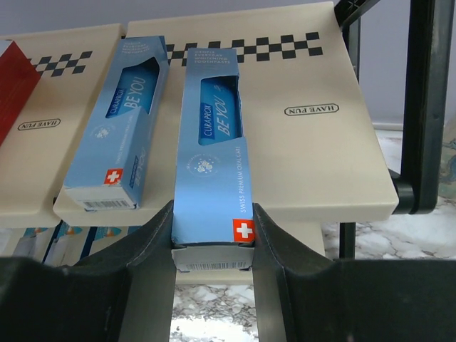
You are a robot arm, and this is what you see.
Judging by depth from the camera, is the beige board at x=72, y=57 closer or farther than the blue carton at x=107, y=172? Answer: farther
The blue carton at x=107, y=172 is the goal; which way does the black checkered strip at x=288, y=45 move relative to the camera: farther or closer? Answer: closer
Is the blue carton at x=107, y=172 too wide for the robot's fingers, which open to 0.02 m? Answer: Yes
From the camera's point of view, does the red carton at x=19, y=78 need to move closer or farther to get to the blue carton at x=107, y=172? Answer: closer
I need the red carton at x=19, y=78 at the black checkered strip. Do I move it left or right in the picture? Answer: right
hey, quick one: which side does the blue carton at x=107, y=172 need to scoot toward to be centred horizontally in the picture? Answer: right
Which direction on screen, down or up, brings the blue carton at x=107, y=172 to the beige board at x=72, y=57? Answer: up
